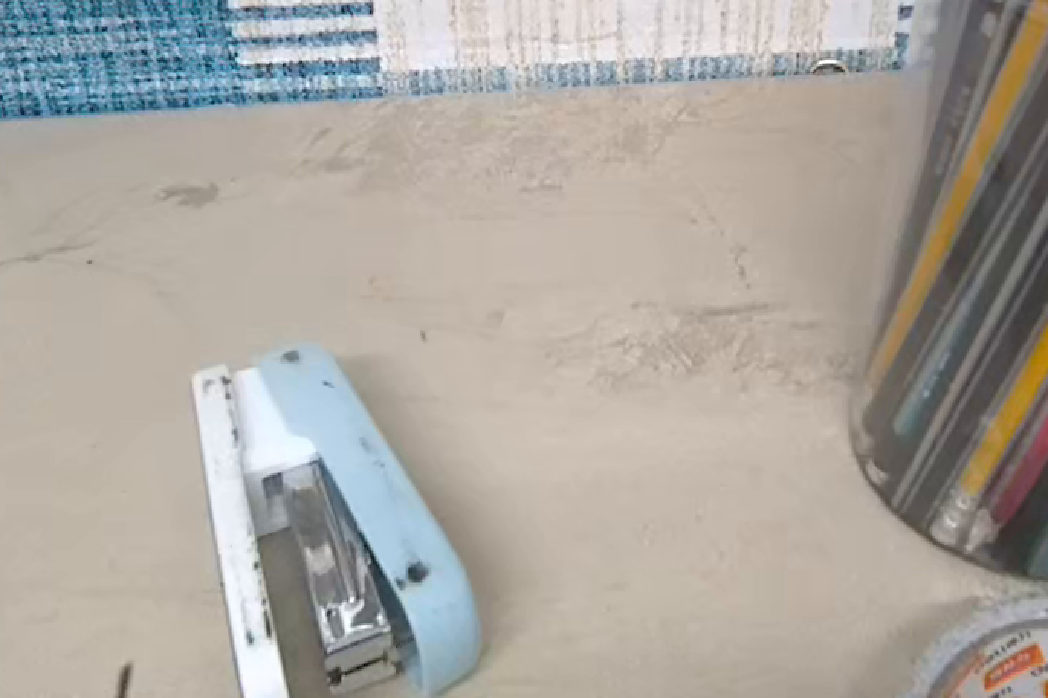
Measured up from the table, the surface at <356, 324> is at 0 millimetres.
